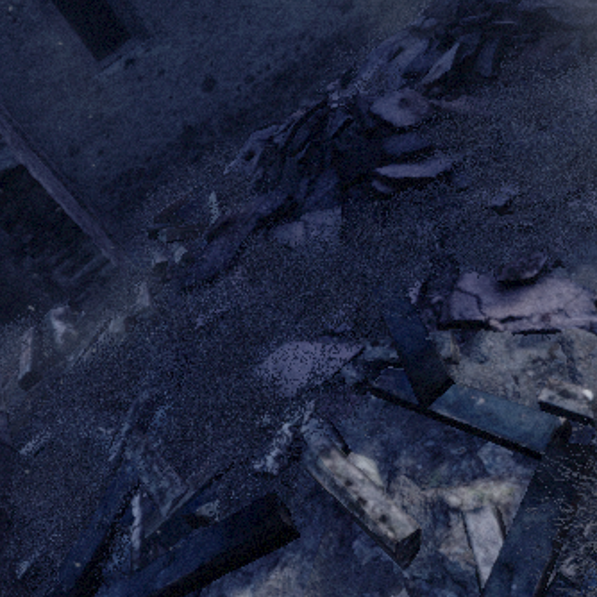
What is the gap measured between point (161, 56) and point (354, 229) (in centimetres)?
457

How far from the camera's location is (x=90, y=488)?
4.37m

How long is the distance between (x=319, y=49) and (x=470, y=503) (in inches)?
285

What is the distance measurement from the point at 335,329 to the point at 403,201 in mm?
1497

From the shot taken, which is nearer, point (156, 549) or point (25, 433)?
point (156, 549)

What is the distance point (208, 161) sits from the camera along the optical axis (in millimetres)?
8036

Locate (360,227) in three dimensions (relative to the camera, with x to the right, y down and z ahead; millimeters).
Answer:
(509, -598, 4623)

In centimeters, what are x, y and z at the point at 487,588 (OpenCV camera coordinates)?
(85, 128, 275)

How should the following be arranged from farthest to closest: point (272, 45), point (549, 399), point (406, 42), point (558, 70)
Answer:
point (272, 45)
point (406, 42)
point (558, 70)
point (549, 399)

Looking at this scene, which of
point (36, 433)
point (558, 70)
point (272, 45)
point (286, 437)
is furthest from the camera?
point (272, 45)

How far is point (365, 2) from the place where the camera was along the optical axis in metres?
8.39

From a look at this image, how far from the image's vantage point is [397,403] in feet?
12.5

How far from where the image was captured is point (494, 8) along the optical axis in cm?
606

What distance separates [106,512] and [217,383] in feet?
3.76

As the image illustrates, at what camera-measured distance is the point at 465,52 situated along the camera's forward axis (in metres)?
5.81

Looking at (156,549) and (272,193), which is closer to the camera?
(156,549)

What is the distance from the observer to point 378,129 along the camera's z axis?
228 inches

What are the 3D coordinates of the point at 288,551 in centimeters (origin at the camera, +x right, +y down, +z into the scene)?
(-5, 146, 363)

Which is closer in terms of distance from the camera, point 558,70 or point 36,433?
point 558,70

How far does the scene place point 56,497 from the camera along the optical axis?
455 cm

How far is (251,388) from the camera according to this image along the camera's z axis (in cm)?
423

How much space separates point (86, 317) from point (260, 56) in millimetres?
4423

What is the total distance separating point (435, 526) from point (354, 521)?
465 millimetres
